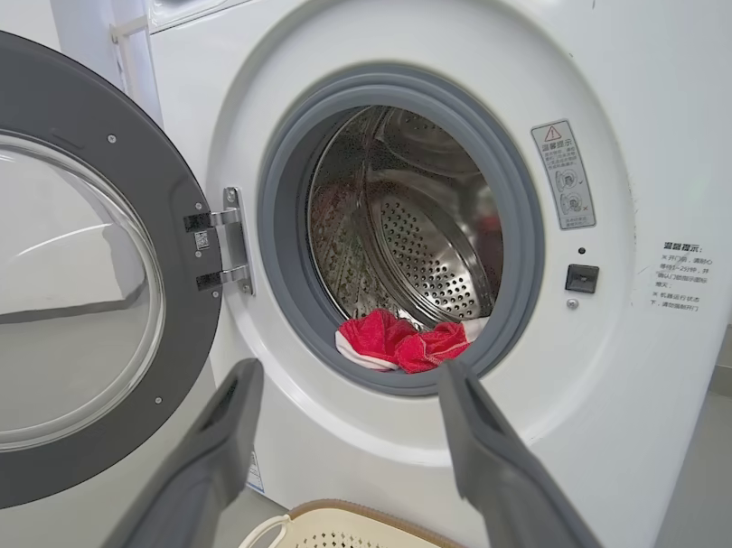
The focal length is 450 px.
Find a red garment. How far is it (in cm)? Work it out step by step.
Position in the image: (431, 347)
Opposite edges: (396, 362), (465, 334)
Apparent size = √((465 − 396)² + (362 − 334)²) = 74 px
True size ≈ 8.2 cm
Depth = focal length × true size / apparent size = 450 × 8.2 / 74 = 49.9 cm
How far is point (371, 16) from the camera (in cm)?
36.3
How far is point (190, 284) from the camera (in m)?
0.519
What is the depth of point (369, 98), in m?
0.389
